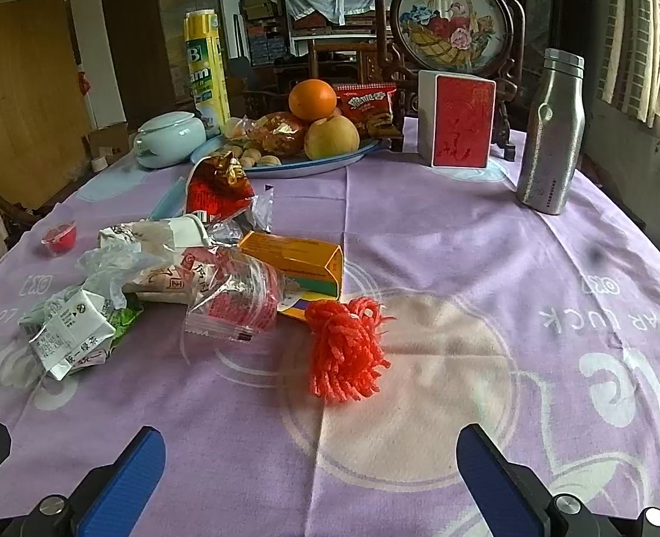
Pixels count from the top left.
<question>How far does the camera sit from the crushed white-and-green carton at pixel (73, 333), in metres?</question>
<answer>0.180</answer>
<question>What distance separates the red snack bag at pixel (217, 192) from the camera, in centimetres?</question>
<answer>32.6</answer>
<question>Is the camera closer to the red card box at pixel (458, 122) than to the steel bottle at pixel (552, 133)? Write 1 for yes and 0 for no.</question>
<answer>0</answer>
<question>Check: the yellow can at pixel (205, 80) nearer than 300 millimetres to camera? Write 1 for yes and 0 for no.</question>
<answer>0</answer>
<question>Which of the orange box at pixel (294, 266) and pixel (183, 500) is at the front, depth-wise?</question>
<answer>pixel (183, 500)</answer>
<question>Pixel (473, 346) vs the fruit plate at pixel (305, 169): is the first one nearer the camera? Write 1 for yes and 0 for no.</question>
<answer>1</answer>
